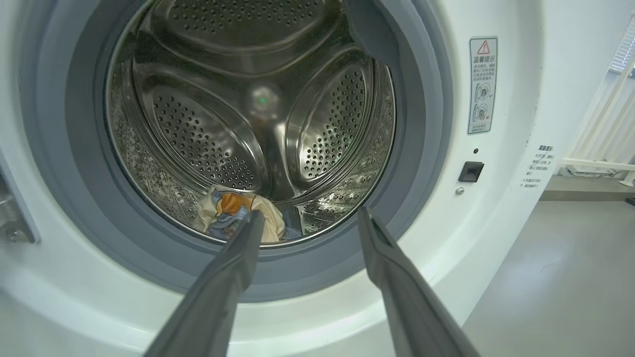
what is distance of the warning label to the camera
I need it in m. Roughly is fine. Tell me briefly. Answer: 0.19 m or so.
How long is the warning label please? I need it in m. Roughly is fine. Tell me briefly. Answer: Roughly 0.07 m at its longest.
